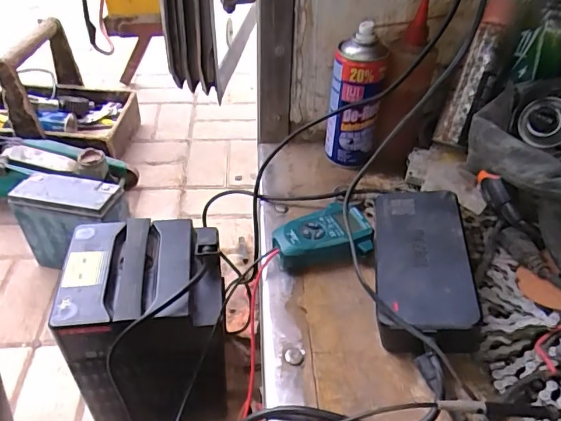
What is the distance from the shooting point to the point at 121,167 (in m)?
1.030

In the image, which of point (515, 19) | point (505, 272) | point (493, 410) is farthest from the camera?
point (515, 19)

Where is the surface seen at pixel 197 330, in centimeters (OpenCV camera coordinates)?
(-9.3, 13.5, 52.2)

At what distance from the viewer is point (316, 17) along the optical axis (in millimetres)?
559

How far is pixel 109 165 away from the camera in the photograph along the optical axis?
1.022 meters

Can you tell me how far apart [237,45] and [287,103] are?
13.41 inches

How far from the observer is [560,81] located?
0.492 meters

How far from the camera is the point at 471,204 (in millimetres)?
539

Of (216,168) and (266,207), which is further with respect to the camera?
(216,168)

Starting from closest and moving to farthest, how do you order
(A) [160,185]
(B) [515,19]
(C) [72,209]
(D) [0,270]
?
1. (B) [515,19]
2. (C) [72,209]
3. (D) [0,270]
4. (A) [160,185]

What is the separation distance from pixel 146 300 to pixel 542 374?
1.307 ft

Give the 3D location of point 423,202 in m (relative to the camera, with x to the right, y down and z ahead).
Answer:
(0.151, -0.009, 0.485)

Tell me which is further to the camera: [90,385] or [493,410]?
[90,385]

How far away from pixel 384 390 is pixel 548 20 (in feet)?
1.459

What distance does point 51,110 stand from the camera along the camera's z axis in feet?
3.497

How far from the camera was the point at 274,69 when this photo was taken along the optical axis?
618mm

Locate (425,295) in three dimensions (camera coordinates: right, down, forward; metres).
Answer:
(0.127, 0.074, 0.406)

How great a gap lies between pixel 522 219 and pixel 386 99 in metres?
0.205

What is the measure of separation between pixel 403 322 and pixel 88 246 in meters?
0.391

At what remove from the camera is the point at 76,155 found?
0.994 meters

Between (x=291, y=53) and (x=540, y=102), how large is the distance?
0.990ft

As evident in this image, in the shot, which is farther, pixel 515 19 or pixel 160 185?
pixel 160 185

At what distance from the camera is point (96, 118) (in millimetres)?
1197
